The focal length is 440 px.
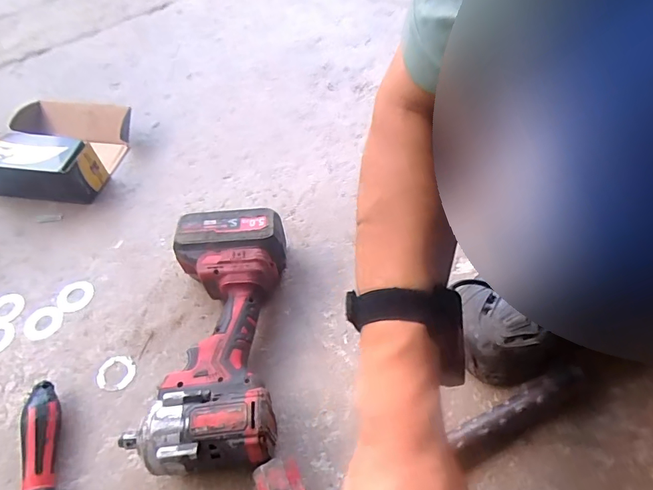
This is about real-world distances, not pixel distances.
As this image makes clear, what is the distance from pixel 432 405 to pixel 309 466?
208mm

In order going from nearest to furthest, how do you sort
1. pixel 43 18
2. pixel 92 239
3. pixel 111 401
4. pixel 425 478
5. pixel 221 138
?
pixel 425 478 < pixel 111 401 < pixel 92 239 < pixel 221 138 < pixel 43 18

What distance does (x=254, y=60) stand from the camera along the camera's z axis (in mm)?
822

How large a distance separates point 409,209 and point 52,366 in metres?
0.436

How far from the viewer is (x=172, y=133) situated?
0.732 metres

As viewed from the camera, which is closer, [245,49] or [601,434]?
[601,434]

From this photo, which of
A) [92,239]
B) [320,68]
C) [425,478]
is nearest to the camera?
[425,478]

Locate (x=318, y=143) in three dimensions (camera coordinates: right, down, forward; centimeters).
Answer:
(-1.2, -15.7, 68.5)

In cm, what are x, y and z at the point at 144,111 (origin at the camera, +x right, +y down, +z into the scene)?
(-31.3, -22.9, 75.7)

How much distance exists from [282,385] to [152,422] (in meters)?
0.133

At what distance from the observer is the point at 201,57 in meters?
0.860

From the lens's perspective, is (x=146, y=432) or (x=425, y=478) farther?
(x=146, y=432)

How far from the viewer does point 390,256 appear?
293mm

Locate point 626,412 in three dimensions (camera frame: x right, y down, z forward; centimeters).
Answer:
(28.9, 16.1, 42.5)

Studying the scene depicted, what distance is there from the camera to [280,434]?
1.419 ft

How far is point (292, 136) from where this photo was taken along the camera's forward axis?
0.708 m

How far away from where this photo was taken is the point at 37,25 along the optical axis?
966 millimetres

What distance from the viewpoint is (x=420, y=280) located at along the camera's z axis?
0.283m

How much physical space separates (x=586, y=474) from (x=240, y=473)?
31.4cm

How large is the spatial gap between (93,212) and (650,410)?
704mm

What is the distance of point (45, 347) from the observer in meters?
0.500

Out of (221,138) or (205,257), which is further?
(221,138)

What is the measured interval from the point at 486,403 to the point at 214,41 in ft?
2.642
